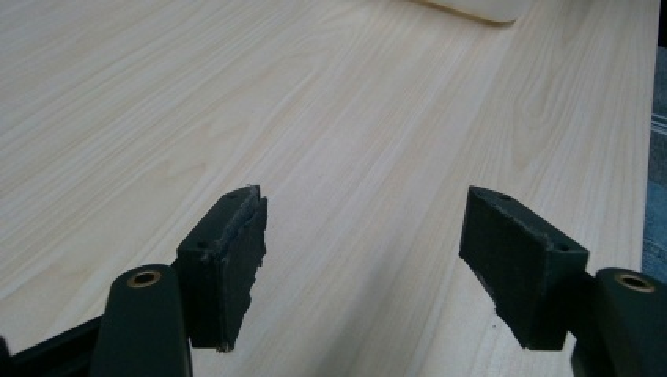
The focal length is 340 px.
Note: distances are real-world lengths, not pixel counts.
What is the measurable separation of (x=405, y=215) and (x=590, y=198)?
11.0cm

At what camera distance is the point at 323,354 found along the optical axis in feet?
0.492

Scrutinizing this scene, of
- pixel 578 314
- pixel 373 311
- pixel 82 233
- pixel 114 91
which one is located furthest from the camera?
pixel 114 91

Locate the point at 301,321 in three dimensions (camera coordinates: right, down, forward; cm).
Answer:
(-1.5, 6.1, 15.8)

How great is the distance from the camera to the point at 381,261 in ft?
0.573

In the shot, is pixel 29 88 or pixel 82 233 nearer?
pixel 82 233

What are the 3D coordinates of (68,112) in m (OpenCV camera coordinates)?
(-0.184, -0.053, 0.234)

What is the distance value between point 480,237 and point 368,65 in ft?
0.674

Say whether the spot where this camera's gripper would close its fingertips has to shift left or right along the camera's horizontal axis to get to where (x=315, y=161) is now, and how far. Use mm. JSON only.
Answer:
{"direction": "left", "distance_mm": 21}

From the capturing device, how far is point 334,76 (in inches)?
10.17

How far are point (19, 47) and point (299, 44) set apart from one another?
22.6 centimetres

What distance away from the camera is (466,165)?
0.210m

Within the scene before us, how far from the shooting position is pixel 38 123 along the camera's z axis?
228 millimetres

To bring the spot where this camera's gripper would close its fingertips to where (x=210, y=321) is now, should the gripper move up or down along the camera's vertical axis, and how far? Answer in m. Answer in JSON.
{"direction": "down", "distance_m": 0.020}

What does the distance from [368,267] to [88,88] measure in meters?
0.240

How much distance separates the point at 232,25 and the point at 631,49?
1.103 ft

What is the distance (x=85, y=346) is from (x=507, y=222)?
9.1 centimetres

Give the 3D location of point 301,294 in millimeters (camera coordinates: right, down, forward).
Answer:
(-16, 51, 165)

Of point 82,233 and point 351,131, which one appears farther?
point 351,131

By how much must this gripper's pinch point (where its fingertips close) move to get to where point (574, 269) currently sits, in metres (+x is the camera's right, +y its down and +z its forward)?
(0.039, 0.009, -0.045)

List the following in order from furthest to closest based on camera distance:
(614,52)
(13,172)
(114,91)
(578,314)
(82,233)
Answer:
1. (614,52)
2. (114,91)
3. (13,172)
4. (82,233)
5. (578,314)

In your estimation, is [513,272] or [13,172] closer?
[513,272]

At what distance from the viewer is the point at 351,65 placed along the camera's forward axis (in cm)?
26.6

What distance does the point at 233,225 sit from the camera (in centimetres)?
7.9

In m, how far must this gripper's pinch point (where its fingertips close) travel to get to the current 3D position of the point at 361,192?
0.086

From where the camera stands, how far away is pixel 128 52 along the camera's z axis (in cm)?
27.3

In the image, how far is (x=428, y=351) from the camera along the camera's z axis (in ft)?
0.495
